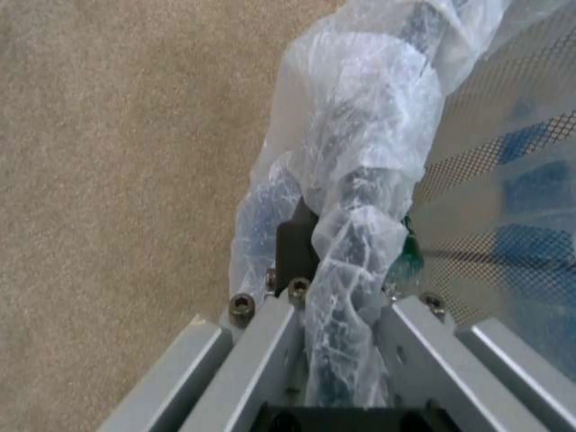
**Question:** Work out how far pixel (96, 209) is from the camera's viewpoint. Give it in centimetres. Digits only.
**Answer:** 35.2

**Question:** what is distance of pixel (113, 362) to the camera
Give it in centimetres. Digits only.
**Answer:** 33.7

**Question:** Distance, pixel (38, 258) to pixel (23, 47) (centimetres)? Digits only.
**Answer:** 20.1

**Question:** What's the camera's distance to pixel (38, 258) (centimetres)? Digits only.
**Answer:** 33.3

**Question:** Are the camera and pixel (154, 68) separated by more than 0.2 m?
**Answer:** Yes

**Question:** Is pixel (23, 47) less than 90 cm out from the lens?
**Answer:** Yes

